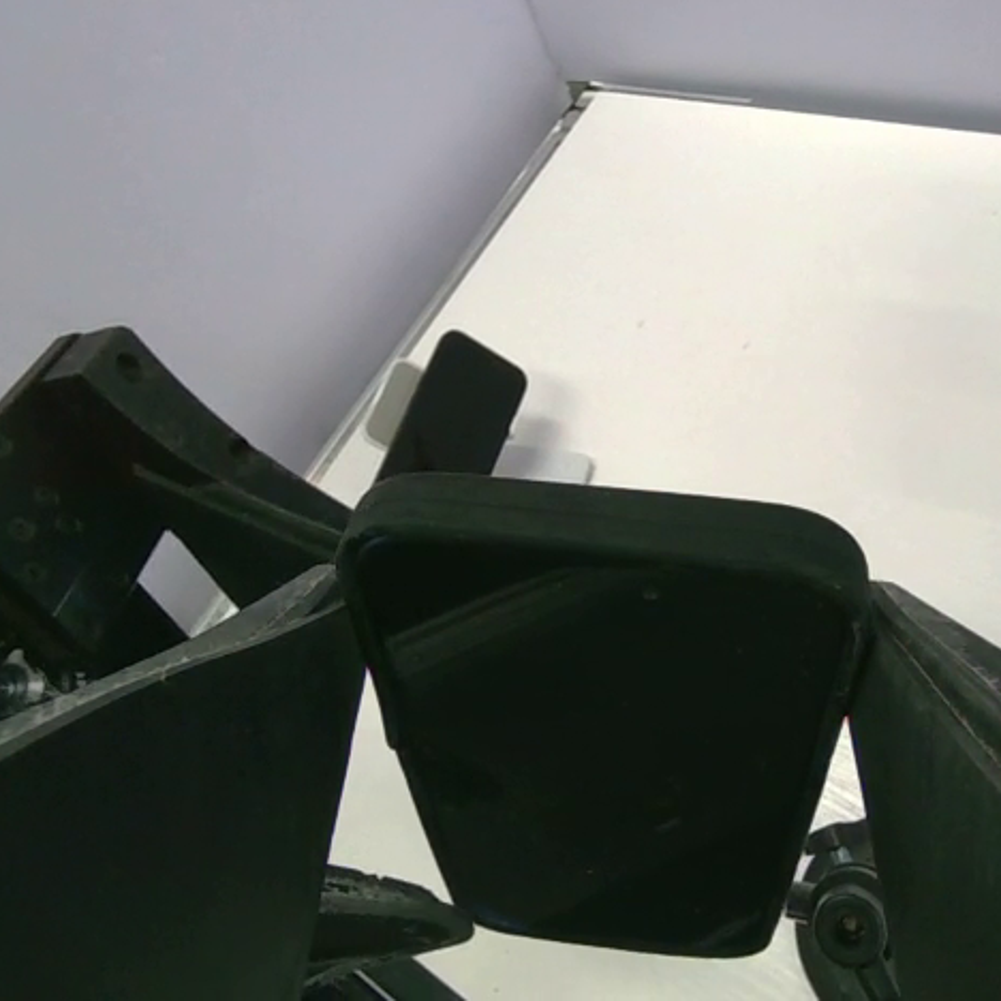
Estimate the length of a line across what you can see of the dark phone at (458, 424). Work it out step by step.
Actual span ≈ 7.0 cm
Edges: (409, 402), (502, 444)
Apparent span = √((502 - 409)² + (444 - 402)²) = 102 px
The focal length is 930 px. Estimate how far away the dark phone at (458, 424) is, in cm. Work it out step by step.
Distance from the camera = focal length · actual span / apparent span = 930 · 7.0 / 102 = 63.8 cm
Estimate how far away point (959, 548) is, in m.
0.55
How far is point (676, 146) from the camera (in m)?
0.81
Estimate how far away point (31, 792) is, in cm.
6.4
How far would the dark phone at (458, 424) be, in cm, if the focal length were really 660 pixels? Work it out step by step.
Distance from the camera = focal length · actual span / apparent span = 660 · 7.0 / 102 = 45.3 cm
